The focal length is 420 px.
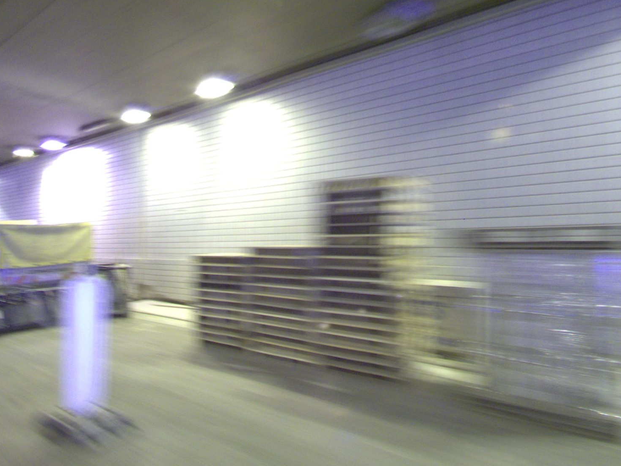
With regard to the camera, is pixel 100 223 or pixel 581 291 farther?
pixel 100 223

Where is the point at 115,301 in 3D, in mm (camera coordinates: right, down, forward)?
(-3753, 1286, 7786)

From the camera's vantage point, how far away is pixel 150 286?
31.6ft

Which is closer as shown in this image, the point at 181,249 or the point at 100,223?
the point at 181,249

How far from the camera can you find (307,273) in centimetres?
541

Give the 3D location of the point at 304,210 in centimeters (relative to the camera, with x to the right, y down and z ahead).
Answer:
(-13, -39, 743)

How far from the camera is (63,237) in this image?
8672mm

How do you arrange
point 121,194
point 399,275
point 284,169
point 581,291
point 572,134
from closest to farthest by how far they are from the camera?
point 581,291
point 399,275
point 572,134
point 284,169
point 121,194

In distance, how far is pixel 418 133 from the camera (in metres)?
6.33

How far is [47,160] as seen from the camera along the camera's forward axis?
13.0 metres

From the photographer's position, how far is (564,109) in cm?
537

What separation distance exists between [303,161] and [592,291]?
4.85 meters

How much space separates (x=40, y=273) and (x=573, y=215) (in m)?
9.26

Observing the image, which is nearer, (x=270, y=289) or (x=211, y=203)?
(x=270, y=289)

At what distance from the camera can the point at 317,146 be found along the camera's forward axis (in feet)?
24.0

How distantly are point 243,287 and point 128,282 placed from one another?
13.5 ft

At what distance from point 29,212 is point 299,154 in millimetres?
11176

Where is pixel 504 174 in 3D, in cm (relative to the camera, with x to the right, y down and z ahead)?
(246, -72, 570)

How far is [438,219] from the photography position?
614cm

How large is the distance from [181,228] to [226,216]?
4.65 ft

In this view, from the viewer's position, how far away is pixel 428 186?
614cm

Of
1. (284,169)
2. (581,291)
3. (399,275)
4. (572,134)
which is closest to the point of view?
(581,291)

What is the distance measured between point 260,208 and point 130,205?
4.35 meters
